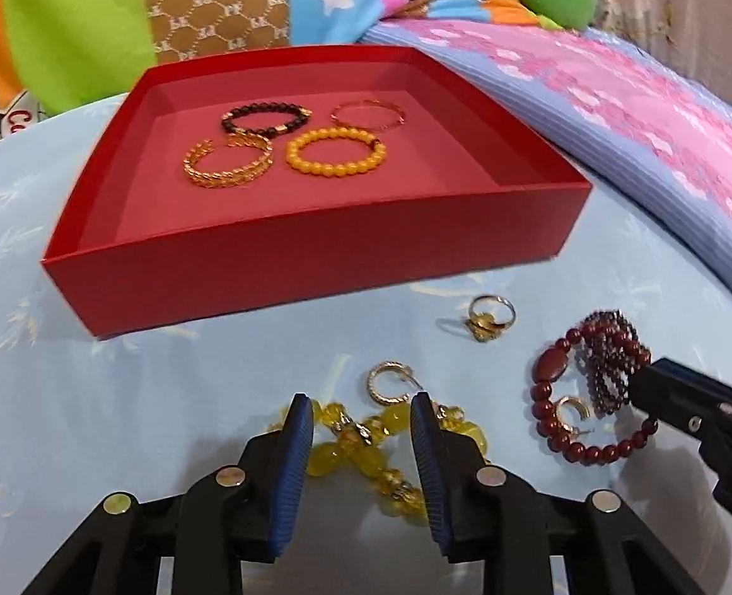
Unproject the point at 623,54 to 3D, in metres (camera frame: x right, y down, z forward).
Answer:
(0.561, -0.528, 0.577)

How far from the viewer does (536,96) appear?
285mm

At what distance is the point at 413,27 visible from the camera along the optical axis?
1.327ft

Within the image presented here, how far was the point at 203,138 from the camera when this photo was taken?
0.253 m

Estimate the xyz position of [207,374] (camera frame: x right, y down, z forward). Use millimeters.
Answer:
(-62, 30, 140)

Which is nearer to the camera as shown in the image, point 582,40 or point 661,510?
point 661,510

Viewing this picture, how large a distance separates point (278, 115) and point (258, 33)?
12.9cm

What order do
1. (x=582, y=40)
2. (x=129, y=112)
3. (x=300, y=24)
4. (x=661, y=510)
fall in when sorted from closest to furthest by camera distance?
(x=661, y=510) < (x=129, y=112) < (x=300, y=24) < (x=582, y=40)

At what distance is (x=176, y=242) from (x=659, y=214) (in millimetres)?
319

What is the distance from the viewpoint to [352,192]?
0.218m

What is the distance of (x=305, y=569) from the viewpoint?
0.099 metres

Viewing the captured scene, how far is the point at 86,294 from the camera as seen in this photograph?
0.120m

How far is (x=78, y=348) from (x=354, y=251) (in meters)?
0.133

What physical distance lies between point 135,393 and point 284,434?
0.264 ft

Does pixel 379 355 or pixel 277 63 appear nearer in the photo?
pixel 379 355

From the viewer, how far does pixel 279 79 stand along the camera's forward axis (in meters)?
0.293

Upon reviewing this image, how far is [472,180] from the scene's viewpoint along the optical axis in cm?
23.8
